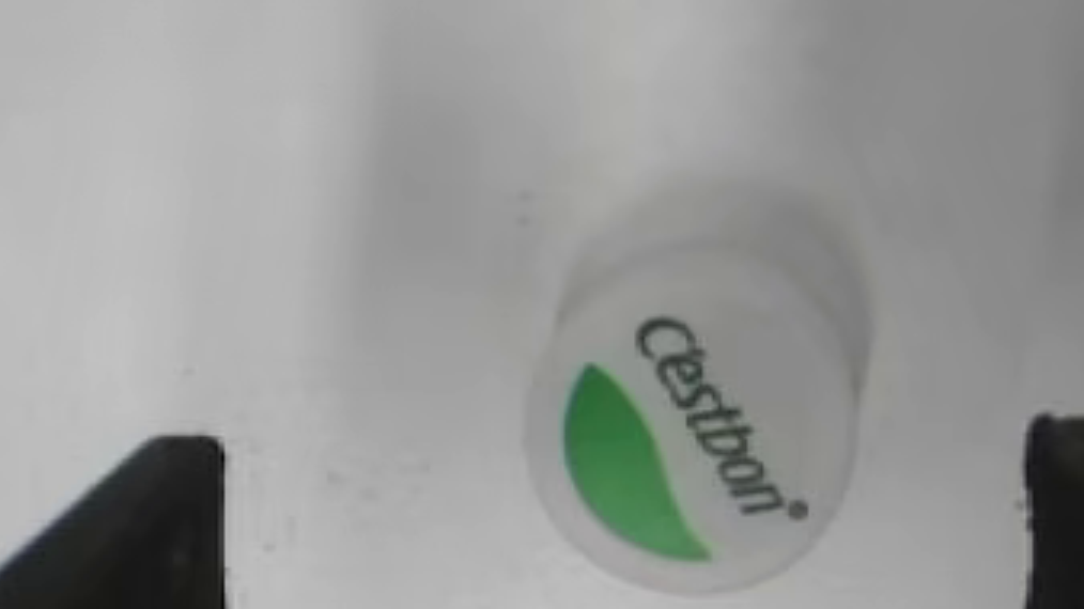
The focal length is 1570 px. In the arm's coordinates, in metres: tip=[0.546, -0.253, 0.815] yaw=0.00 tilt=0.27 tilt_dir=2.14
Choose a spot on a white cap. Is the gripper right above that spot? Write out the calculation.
White cap: at (694, 389)
Spot straight below the gripper: (661, 451)
Error right in the image: about 0.003 m
Error up in the image: about 0.006 m
Image right, in the arm's axes = (cos(yaw), sin(yaw)) = (cos(0.00), sin(0.00)) = (1.000, 0.000)
Image up, in the arm's axes = (-sin(yaw), cos(yaw)) = (0.000, 1.000)
Move = error right * image right + error up * image up = 0.003 * (1.000, 0.000) + 0.006 * (0.000, 1.000) = (0.003, 0.006) m
Goal = tip + move = (0.546, -0.253) + (0.003, 0.006) = (0.549, -0.247) m
Length of the move = sqrt(0.003^2 + 0.006^2) = 0.007 m
Lined up (within 0.02 m)? 0.007 < 0.02, so yes
